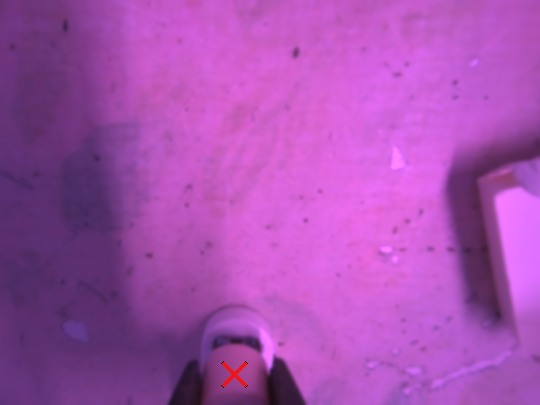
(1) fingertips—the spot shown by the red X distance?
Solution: 0.5 in.
